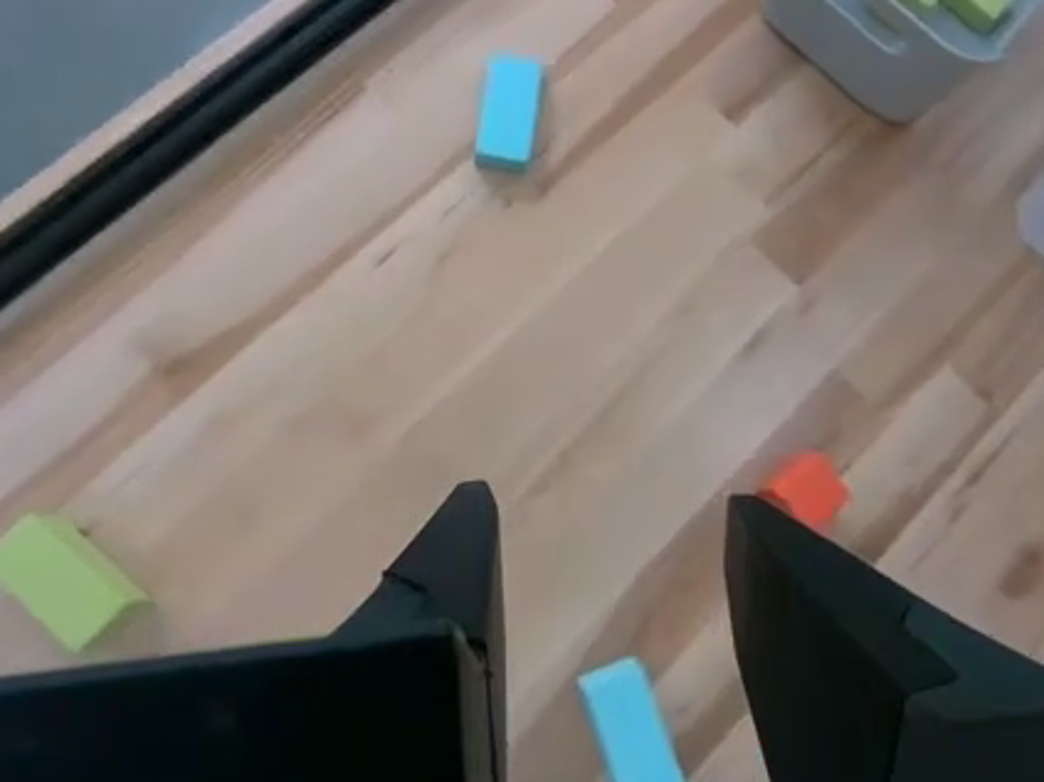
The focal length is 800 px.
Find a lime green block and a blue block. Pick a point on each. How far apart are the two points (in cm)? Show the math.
Lime green block: at (48, 566), depth ≈ 34.3 cm
Blue block: at (620, 699), depth ≈ 36.7 cm
Offset in the image plane ≈ 25.7 cm
Depth offset = 36.7 − 34.3 = 2.4 cm
Distance = √(offset in the image plane² + depth offset²) = √(25.7² + 2.4²) = 25.8 cm
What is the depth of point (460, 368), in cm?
40.9
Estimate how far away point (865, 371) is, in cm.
43.5
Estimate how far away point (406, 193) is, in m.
0.423
